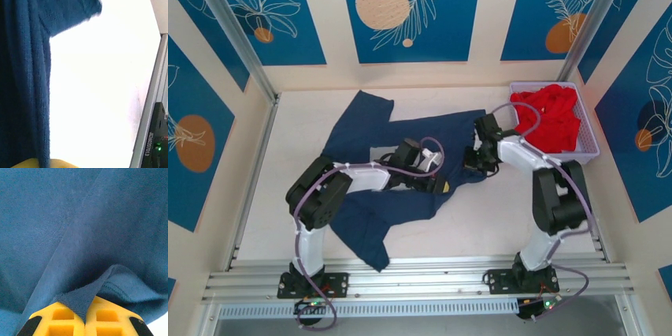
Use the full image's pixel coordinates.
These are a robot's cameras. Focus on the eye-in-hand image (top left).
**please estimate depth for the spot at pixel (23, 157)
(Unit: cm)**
9.5 centimetres

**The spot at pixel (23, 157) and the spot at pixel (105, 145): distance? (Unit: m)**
0.177 metres

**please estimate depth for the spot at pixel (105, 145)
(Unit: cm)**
26.2 centimetres

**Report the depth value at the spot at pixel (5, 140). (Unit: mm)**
88 millimetres

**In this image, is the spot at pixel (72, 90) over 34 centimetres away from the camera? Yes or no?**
No

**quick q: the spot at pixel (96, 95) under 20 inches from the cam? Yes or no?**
Yes

